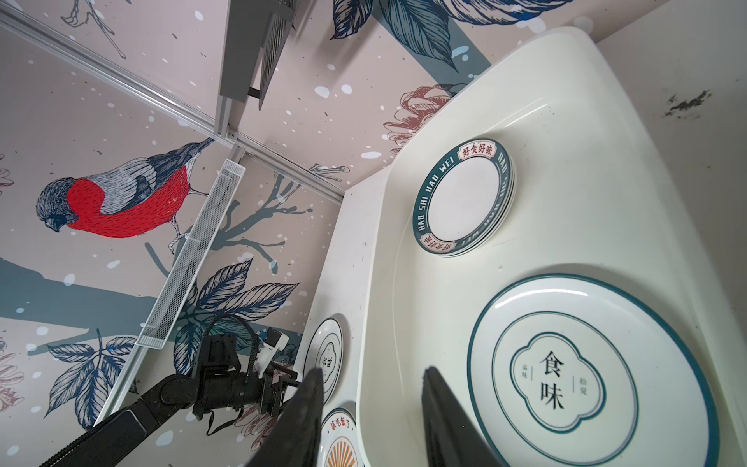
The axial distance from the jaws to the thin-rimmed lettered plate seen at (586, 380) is 8.4 centimetres.
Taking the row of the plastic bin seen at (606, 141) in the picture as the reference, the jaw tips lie below it.
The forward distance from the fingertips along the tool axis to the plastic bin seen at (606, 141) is 23.7 centimetres.
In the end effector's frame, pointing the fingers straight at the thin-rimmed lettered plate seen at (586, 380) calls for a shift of 18.6 centimetres right and 12.3 centimetres down.
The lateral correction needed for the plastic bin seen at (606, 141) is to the right.
